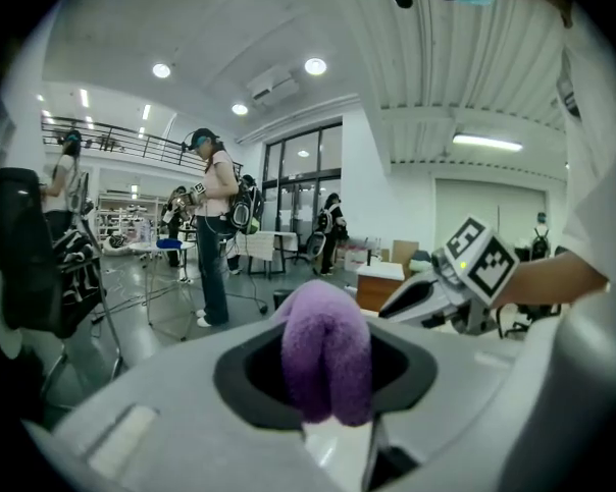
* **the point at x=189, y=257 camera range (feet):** 11
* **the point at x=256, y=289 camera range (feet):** 6
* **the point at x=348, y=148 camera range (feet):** 12
